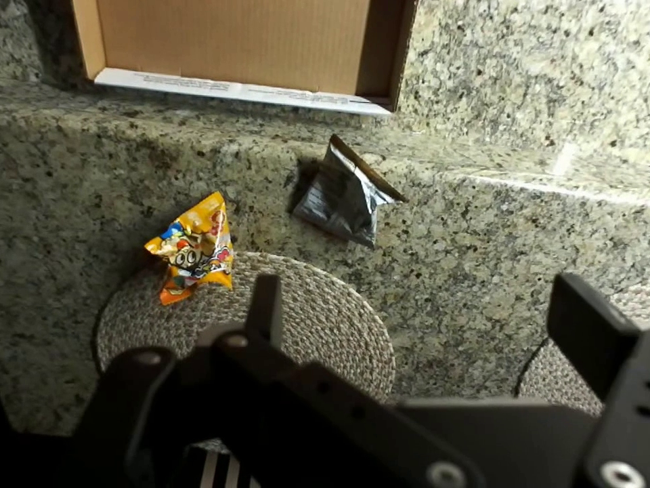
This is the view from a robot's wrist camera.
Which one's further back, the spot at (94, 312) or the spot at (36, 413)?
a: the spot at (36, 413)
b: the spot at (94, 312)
a
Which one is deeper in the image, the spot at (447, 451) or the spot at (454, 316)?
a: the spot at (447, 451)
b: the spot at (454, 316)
b
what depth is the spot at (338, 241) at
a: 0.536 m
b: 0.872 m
a
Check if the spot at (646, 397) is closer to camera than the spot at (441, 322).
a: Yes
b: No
a
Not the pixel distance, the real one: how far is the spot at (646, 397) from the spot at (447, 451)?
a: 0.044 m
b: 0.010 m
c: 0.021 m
a
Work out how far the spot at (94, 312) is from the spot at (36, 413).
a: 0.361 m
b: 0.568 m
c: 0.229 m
c
